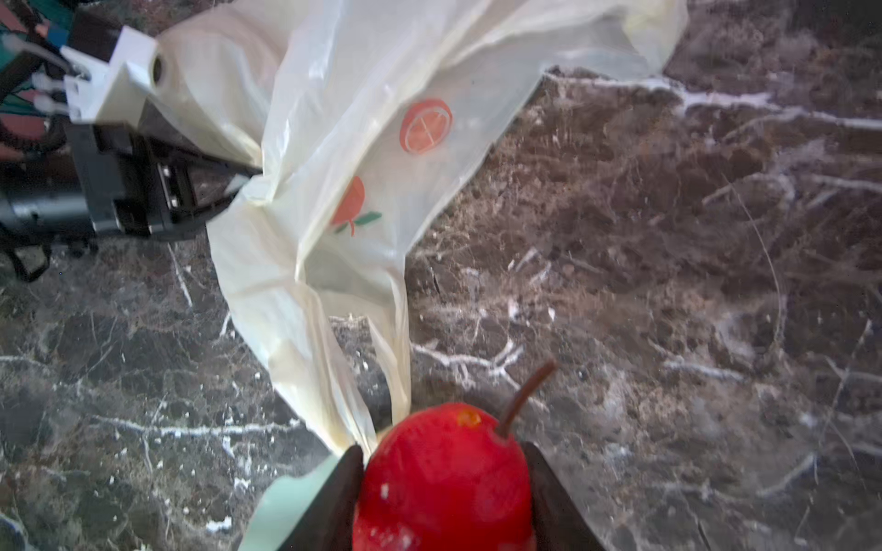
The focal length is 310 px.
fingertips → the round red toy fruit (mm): 30
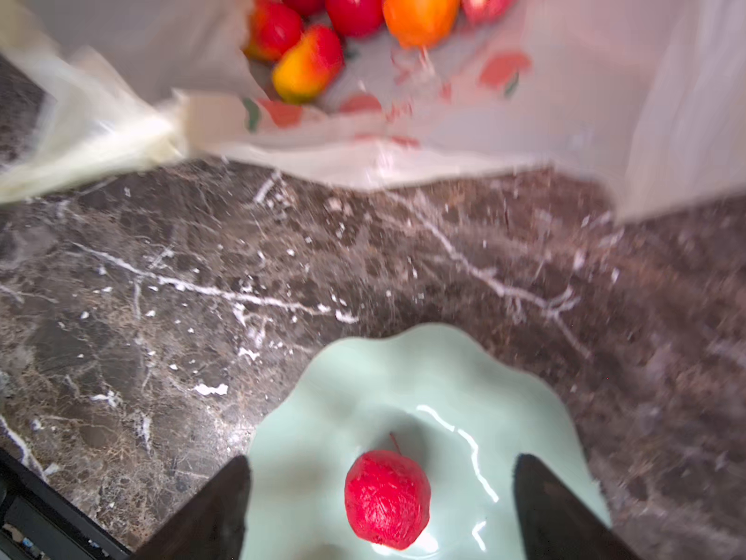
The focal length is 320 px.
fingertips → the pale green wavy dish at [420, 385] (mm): 140
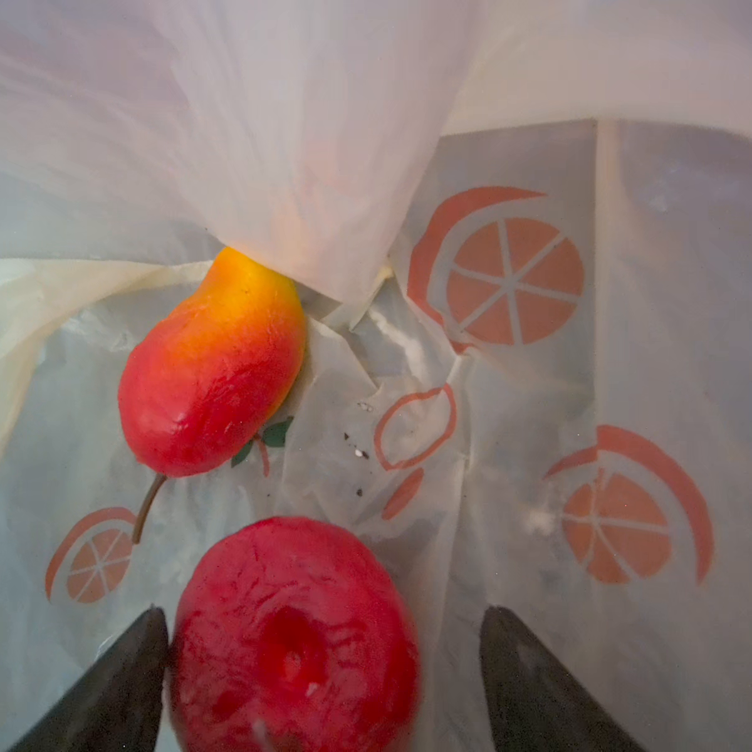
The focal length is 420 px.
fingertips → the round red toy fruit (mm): 11
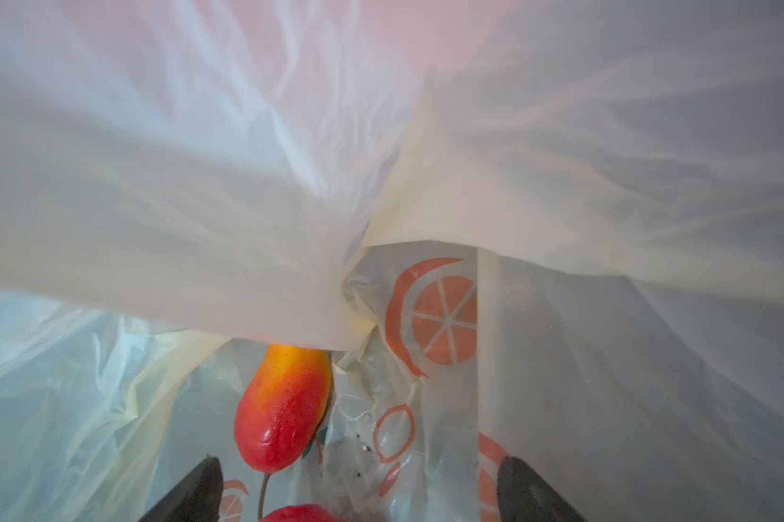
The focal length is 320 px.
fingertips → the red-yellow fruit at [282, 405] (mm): 106
